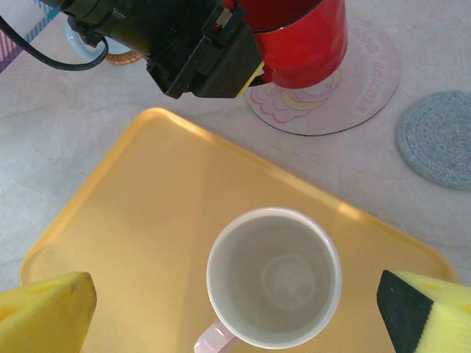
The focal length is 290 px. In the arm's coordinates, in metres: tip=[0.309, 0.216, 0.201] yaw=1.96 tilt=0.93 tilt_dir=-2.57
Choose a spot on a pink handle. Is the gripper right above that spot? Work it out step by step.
Pink handle: pixel (215, 338)
Going straight down, the gripper lands at: (286, 304)
Error right in the image ≈ -0.039 m
Error up in the image ≈ -0.022 m
Image right, in the arm's axes = (cos(yaw), sin(yaw)) = (cos(1.96), sin(1.96)) = (-0.379, 0.925)
Image up, in the arm's axes = (-sin(yaw), cos(yaw)) = (-0.925, -0.379)
Move = error right × image right + error up × image up = -0.039 × (-0.379, 0.925) + (-0.022) × (-0.925, -0.379) = (0.035, -0.028) m
New position = tip + move = (0.309, 0.216) + (0.035, -0.028) = (0.344, 0.188) m
Distance to move = √(0.035² + (-0.028)²) = 0.045 m
Lined up (within 0.02 m)? 0.045 ≥ 0.02, so no
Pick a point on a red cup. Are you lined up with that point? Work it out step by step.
Red cup: pixel (302, 37)
Going straight down, the gripper lands at: (286, 304)
Error right in the image ≈ 0.037 m
Error up in the image ≈ 0.175 m
Image right, in the arm's axes = (cos(yaw), sin(yaw)) = (cos(1.96), sin(1.96)) = (-0.379, 0.925)
Image up, in the arm's axes = (-sin(yaw), cos(yaw)) = (-0.925, -0.379)
Move = error right × image right + error up × image up = 0.037 × (-0.379, 0.925) + 0.175 × (-0.925, -0.379) = (-0.176, -0.032) m
New position = tip + move = (0.309, 0.216) + (-0.176, -0.032) = (0.133, 0.184) m
Distance to move = √((-0.176)² + (-0.032)²) = 0.179 m
Lined up (within 0.02 m)? 0.179 ≥ 0.02, so no
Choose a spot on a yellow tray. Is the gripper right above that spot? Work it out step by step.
Yellow tray: pixel (147, 206)
Going straight down, the gripper lands at: (286, 304)
Error right in the image ≈ -0.151 m
Error up in the image ≈ 0.107 m
Image right, in the arm's axes = (cos(yaw), sin(yaw)) = (cos(1.96), sin(1.96)) = (-0.379, 0.925)
Image up, in the arm's axes = (-sin(yaw), cos(yaw)) = (-0.925, -0.379)
Move = error right × image right + error up × image up = -0.151 × (-0.379, 0.925) + 0.107 × (-0.925, -0.379) = (-0.042, -0.180) m
New position = tip + move = (0.309, 0.216) + (-0.042, -0.180) = (0.267, 0.036) m
Distance to move = √((-0.042)² + (-0.180)²) = 0.185 m
Lined up (within 0.02 m)? 0.185 ≥ 0.02, so no
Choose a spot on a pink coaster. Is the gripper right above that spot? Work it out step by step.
Pink coaster: pixel (346, 88)
Going straight down, the gripper lands at: (286, 304)
Error right in the image ≈ 0.086 m
Error up in the image ≈ 0.221 m
Image right, in the arm's axes = (cos(yaw), sin(yaw)) = (cos(1.96), sin(1.96)) = (-0.379, 0.925)
Image up, in the arm's axes = (-sin(yaw), cos(yaw)) = (-0.925, -0.379)
Move = error right × image right + error up × image up = 0.086 × (-0.379, 0.925) + 0.221 × (-0.925, -0.379) = (-0.237, -0.004) m
New position = tip + move = (0.309, 0.216) + (-0.237, -0.004) = (0.072, 0.212) m
Distance to move = √((-0.237)² + (-0.004)²) = 0.237 m
Lined up (within 0.02 m)? 0.237 ≥ 0.02, so no
